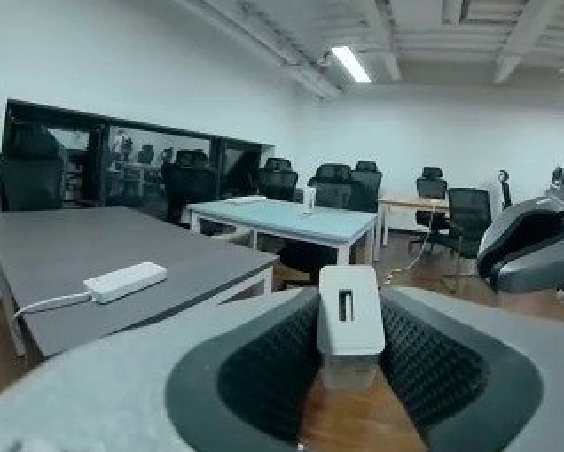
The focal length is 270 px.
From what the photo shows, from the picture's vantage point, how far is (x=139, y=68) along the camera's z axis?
1.96m

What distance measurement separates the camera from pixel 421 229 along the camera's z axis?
3.48 m

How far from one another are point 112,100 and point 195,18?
3.943 feet

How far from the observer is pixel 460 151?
3096 mm

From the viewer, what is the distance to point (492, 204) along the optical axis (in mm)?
3005

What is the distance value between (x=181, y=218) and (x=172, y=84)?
1.26 metres

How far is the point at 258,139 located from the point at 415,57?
258.1cm

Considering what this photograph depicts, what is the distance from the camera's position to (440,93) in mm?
3065

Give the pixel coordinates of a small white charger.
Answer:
(352,312)

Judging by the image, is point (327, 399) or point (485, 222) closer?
point (327, 399)

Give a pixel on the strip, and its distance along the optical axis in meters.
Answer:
(125,282), 0.640 meters

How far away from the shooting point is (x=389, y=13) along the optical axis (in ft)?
6.62

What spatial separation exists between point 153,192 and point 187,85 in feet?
3.64

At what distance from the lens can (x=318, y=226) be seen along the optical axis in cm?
151.5

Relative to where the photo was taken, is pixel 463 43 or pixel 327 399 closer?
pixel 327 399

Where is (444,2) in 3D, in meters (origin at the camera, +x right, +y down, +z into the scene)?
(1.237, -1.742, 1.369)

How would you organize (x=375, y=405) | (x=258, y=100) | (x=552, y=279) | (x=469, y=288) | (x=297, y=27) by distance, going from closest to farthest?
(x=552, y=279) < (x=375, y=405) < (x=469, y=288) < (x=297, y=27) < (x=258, y=100)

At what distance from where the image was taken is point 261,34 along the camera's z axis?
85.41 inches

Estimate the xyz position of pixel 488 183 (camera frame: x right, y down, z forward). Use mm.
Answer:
(2828, -471, 2972)
